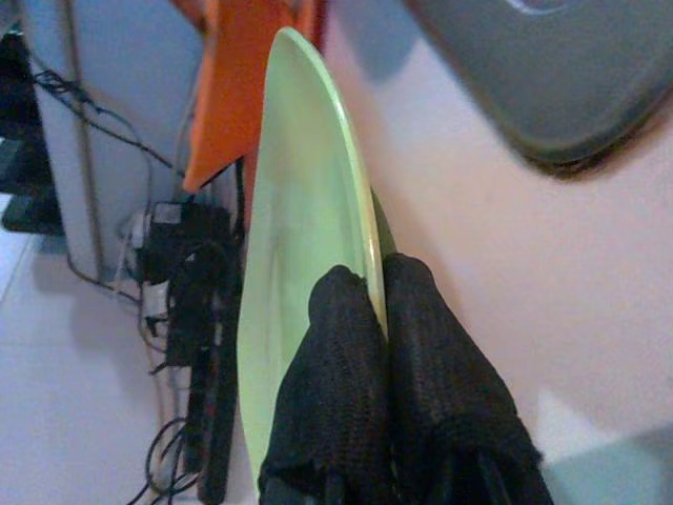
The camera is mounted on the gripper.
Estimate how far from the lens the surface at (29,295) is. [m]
0.685

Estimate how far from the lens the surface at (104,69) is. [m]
0.475

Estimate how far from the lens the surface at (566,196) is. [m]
0.077

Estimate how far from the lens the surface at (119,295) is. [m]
0.694

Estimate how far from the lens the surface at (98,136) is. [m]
0.537

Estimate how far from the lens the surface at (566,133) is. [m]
0.075

